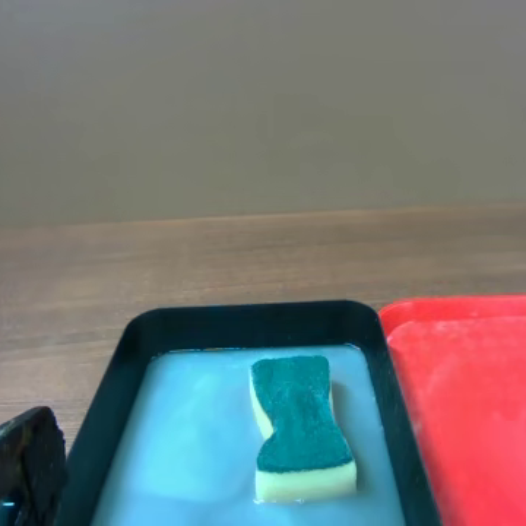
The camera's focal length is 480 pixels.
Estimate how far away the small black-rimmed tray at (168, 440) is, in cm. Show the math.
Physical size: about 18.9 cm
Edges: (88, 413), (406, 413)
Size in pixels = 406 - 88 = 318 px
Distance from the camera = focal length * physical size / size in pixels = 480 * 18.9 / 318 = 28.5 cm
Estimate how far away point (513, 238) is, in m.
0.539
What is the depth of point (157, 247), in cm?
54.4
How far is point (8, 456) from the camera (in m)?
0.078
